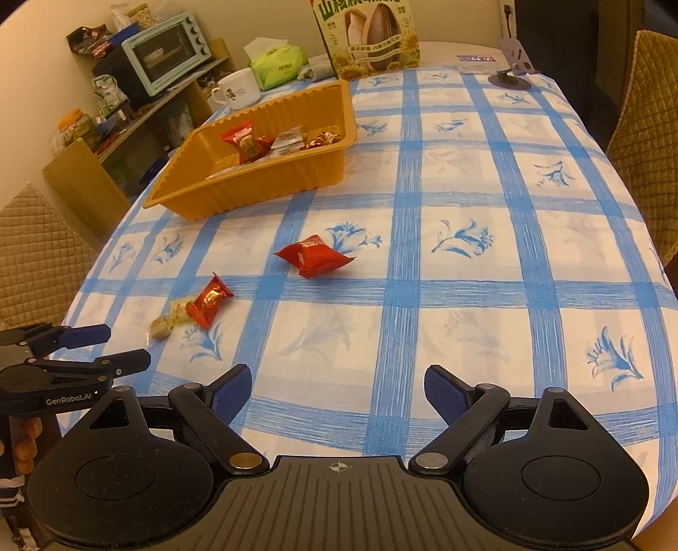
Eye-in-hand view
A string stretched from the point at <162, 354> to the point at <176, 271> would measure 11.0 cm.
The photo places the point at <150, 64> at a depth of 85.5 cm.
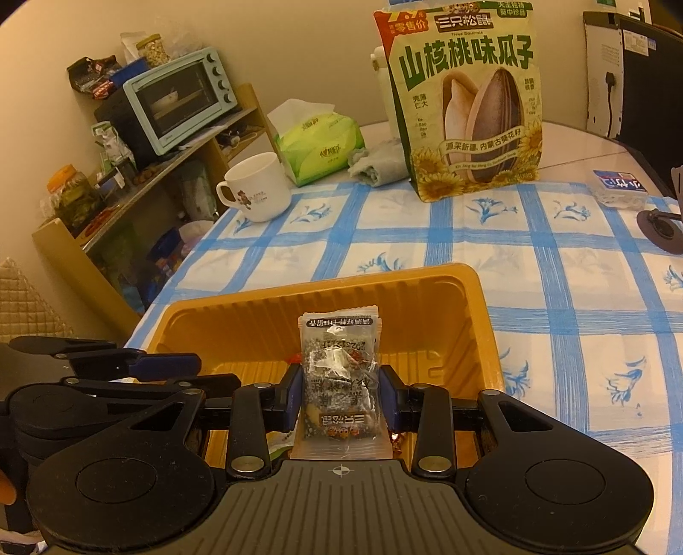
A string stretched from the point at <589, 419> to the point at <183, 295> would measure 46.6 cm.
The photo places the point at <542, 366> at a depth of 21.1 cm.
